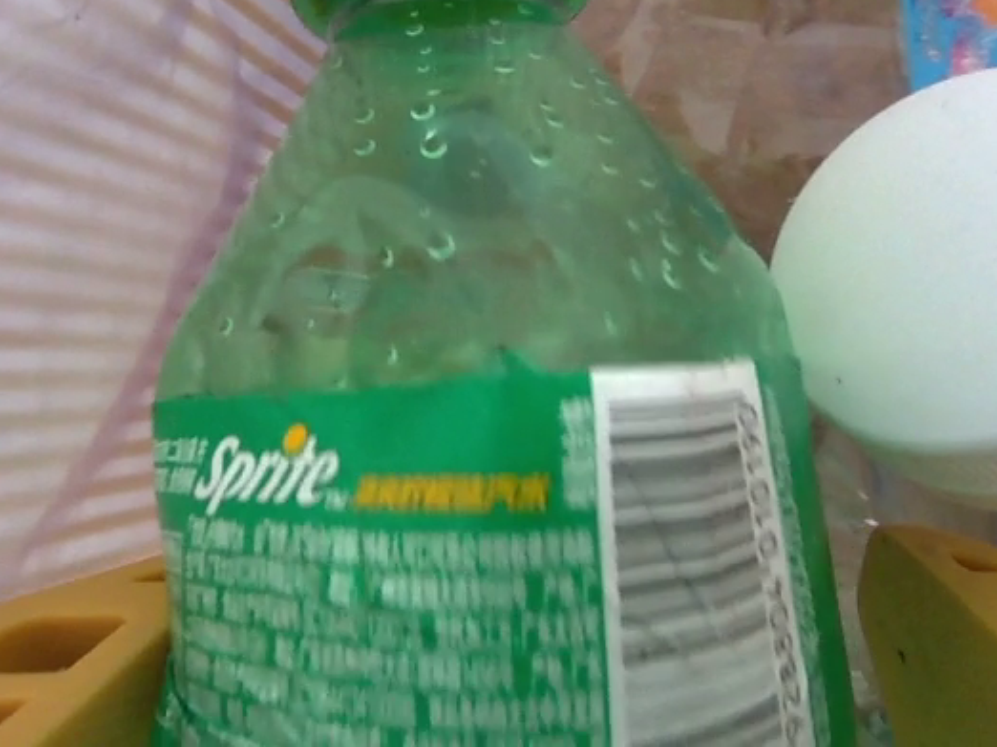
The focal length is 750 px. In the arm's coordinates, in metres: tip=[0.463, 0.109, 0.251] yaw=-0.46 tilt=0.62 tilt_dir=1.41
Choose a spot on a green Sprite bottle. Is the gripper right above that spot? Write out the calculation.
Green Sprite bottle: at (489, 310)
Where the gripper would land: (570, 568)
Offset right in the image ≈ 0.001 m
Offset up in the image ≈ 0.028 m
Image right, in the arm's axes = (cos(yaw), sin(yaw)) = (cos(-0.46), sin(-0.46)) = (0.896, -0.444)
Image up, in the arm's axes = (-sin(yaw), cos(yaw)) = (0.444, 0.896)
Move = offset right × image right + offset up × image up = 0.001 × (0.896, -0.444) + 0.028 × (0.444, 0.896) = (0.013, 0.025) m
Target = tip + move = (0.463, 0.109) + (0.013, 0.025) = (0.476, 0.134) m
Length of the move = √(0.013² + 0.025²) = 0.028 m
Lined up (within 0.02 m)? 0.028 ≥ 0.02, so no
